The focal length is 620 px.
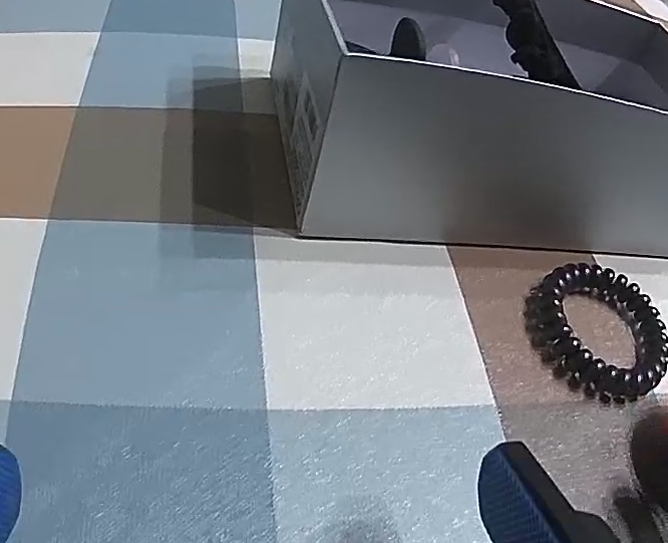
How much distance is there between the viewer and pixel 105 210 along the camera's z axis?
0.181 m

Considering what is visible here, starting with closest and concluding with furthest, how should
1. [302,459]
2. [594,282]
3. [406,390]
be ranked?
[302,459] < [406,390] < [594,282]

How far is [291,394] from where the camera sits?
15.4 cm

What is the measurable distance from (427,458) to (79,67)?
0.661 ft

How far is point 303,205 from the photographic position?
184mm

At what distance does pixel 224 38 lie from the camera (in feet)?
0.877

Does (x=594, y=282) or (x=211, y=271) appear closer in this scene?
(x=211, y=271)

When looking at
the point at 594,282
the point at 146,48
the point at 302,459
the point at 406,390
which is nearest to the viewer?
the point at 302,459

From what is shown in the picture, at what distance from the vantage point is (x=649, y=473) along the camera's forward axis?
6.31 inches

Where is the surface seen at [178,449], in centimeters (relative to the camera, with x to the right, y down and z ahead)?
(-3.6, 4.1, 13.6)

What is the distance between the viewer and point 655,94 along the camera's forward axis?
0.856ft

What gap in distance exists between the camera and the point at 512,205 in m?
0.193

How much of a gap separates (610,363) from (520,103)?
87 millimetres

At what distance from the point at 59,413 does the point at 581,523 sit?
0.115 meters

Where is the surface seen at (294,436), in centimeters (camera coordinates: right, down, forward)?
(-0.9, 4.0, 14.6)

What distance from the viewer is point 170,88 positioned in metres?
0.232

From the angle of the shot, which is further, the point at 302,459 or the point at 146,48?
the point at 146,48

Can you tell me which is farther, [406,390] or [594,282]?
[594,282]

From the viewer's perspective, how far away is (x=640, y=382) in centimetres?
17.4

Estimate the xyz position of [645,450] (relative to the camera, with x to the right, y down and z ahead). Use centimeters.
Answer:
(9.6, 5.3, 16.6)

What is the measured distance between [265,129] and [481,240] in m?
0.088

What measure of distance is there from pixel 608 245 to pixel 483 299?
0.217 feet

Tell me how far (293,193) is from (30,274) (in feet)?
0.290
